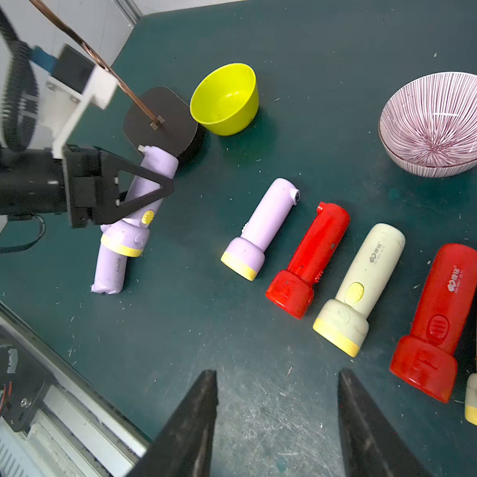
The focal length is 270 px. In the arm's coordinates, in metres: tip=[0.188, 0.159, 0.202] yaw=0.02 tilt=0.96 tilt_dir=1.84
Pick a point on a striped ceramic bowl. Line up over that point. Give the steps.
Striped ceramic bowl: pixel (446, 118)
Spot straight below the gripper: (340, 378)
Gap right in the picture ≈ 0.147 m
Gap up in the picture ≈ 0.249 m
Picture right, in the arm's axes = (cos(yaw), sin(yaw)) = (cos(0.02), sin(0.02)) = (1.000, 0.020)
Picture up, in the arm's axes = (-sin(yaw), cos(yaw)) = (-0.020, 1.000)
Move = gap right * picture right + gap up * picture up = 0.147 * (1.000, 0.020) + 0.249 * (-0.020, 1.000) = (0.142, 0.252) m
New position = tip + move = (0.188, 0.159) + (0.142, 0.252) = (0.330, 0.411) m
Distance to move = sqrt(0.142^2 + 0.252^2) = 0.289 m
Lined up before the move (within 0.02 m)? 0.289 >= 0.02, so no
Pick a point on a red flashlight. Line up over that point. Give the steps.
Red flashlight: pixel (290, 290)
Spot straight below the gripper: (340, 378)
Gap right in the picture ≈ -0.036 m
Gap up in the picture ≈ 0.073 m
Picture right, in the arm's axes = (cos(yaw), sin(yaw)) = (cos(0.02), sin(0.02)) = (1.000, 0.020)
Picture up, in the arm's axes = (-sin(yaw), cos(yaw)) = (-0.020, 1.000)
Move = gap right * picture right + gap up * picture up = -0.036 * (1.000, 0.020) + 0.073 * (-0.020, 1.000) = (-0.037, 0.072) m
New position = tip + move = (0.188, 0.159) + (-0.037, 0.072) = (0.151, 0.231) m
Distance to move = sqrt((-0.037)^2 + 0.072^2) = 0.081 m
Lined up before the move (within 0.02 m)? 0.081 >= 0.02, so no
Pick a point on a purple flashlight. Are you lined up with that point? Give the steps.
Purple flashlight: pixel (245, 252)
Spot straight below the gripper: (340, 378)
Gap right in the picture ≈ -0.087 m
Gap up in the picture ≈ 0.117 m
Picture right, in the arm's axes = (cos(yaw), sin(yaw)) = (cos(0.02), sin(0.02)) = (1.000, 0.020)
Picture up, in the arm's axes = (-sin(yaw), cos(yaw)) = (-0.020, 1.000)
Move = gap right * picture right + gap up * picture up = -0.087 * (1.000, 0.020) + 0.117 * (-0.020, 1.000) = (-0.089, 0.115) m
New position = tip + move = (0.188, 0.159) + (-0.089, 0.115) = (0.099, 0.274) m
Distance to move = sqrt((-0.089)^2 + 0.115^2) = 0.145 m
Lined up (within 0.02 m)? 0.145 >= 0.02, so no
